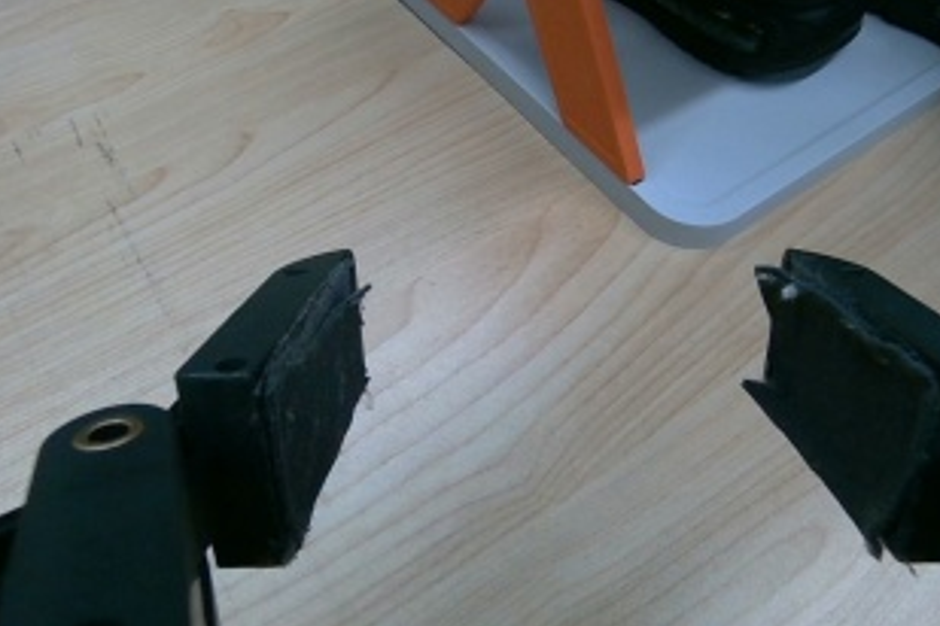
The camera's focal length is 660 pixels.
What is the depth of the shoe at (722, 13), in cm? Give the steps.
Actual size ≈ 8.6 cm
Edge pixels: (640, 13), (862, 13)
Size in pixels = 862 - 640 = 222 px
Distance from the camera = focal length × actual size / size in pixels = 660 × 8.6 / 222 = 25.6 cm
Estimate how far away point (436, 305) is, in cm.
21.3
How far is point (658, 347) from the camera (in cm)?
20.8
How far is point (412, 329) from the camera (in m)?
0.209
